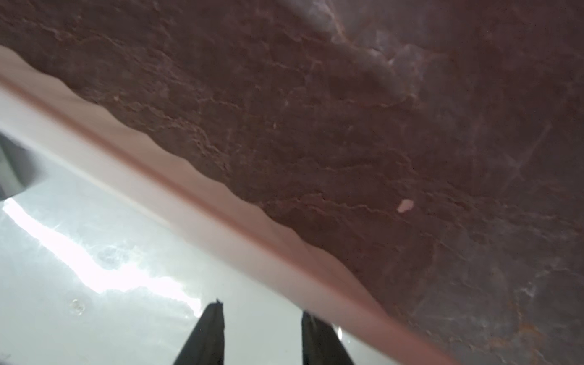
How far is the surface at (255, 36) from me, looking through this camera (centimetres)?
=> approx. 10 cm
How far away does the surface at (511, 186) sit from the point where this was shot (centimetres)?
=> approx. 14 cm
What's the distance from my viewpoint to the surface at (509, 17) (centimetres)?
=> approx. 12 cm
Need depth of the surface at (91, 75) from the camera. (Unit: centimetres)
=> approx. 9 cm
How far is the surface at (417, 54) to the surface at (91, 75) (centimetres)?
=> approx. 12 cm
For this image, determine the depth of the surface at (483, 80). (Unit: centimetres)
=> approx. 13 cm
